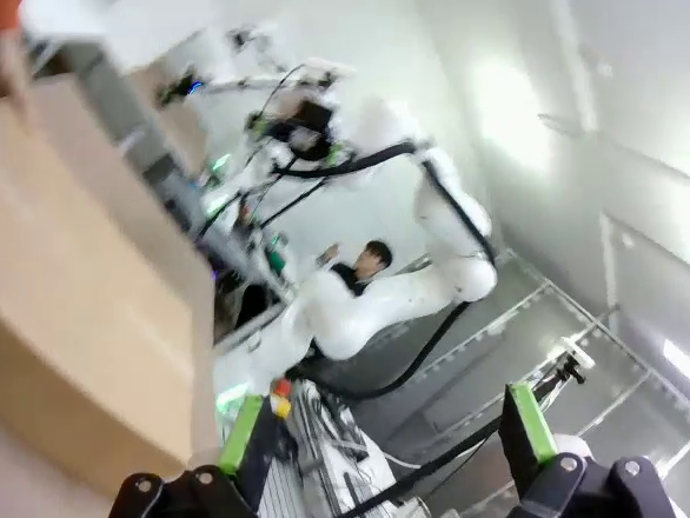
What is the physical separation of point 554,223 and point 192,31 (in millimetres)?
2641

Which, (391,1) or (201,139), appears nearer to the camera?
(201,139)

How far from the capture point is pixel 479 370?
10.747 feet

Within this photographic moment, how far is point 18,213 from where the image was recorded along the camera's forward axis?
285mm

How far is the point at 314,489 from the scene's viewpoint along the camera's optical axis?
3.284 ft

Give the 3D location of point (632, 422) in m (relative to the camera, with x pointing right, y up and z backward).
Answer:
(1.913, -1.081, -2.245)

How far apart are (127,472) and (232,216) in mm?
1649

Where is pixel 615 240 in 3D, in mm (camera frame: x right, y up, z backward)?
(1645, 119, -2247)

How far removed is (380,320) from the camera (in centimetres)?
93.3

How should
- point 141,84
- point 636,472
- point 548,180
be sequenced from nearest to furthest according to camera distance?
point 636,472, point 141,84, point 548,180

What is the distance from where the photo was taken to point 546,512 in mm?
71

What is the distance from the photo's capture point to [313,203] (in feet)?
10.994

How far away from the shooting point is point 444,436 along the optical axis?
2993 millimetres

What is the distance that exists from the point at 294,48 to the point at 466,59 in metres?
1.213

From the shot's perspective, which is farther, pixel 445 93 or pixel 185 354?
pixel 445 93

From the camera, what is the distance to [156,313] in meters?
0.431

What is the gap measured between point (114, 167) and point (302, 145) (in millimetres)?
457

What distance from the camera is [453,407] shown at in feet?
10.309

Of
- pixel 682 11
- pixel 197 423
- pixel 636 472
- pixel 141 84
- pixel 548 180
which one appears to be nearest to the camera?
pixel 636 472

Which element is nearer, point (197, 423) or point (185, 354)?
point (185, 354)

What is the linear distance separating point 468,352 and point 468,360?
0.080 metres

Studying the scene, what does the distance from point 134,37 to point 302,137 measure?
1644 millimetres

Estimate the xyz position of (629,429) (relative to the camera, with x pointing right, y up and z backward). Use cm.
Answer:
(187.5, -112.0, -222.5)
